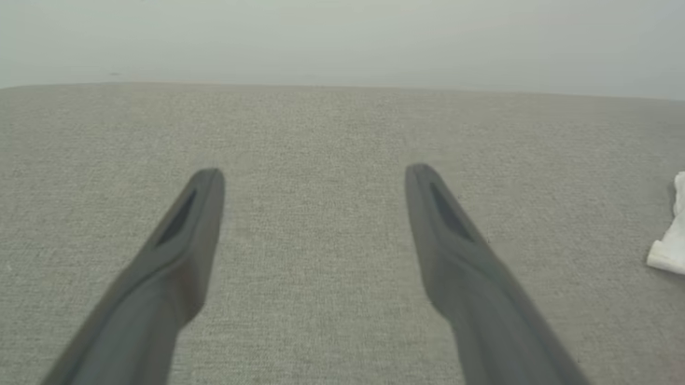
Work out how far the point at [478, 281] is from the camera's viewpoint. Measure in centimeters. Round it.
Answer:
7
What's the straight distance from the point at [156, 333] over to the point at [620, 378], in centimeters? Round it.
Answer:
24
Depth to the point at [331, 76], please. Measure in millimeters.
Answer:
637
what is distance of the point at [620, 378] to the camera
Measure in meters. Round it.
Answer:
0.23
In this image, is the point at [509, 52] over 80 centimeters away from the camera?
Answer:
nope
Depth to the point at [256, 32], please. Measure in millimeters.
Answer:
592
